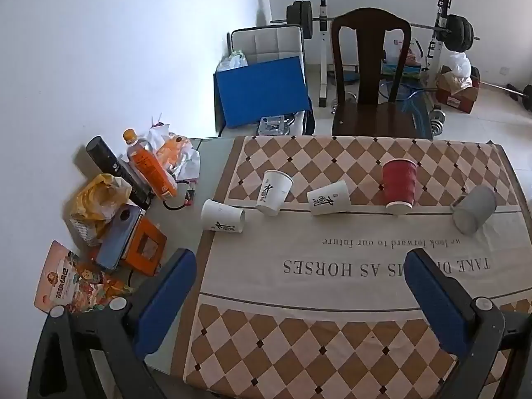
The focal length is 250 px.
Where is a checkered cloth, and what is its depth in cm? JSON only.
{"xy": [338, 342], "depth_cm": 39.7}
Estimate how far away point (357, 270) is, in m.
0.49
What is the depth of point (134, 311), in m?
0.07
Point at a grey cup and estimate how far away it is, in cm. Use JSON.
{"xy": [473, 208], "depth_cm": 45.7}
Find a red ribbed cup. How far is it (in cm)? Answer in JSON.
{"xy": [398, 186], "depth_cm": 52.8}
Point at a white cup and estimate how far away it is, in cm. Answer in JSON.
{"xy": [223, 217], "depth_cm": 52.8}
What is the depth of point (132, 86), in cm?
58.7
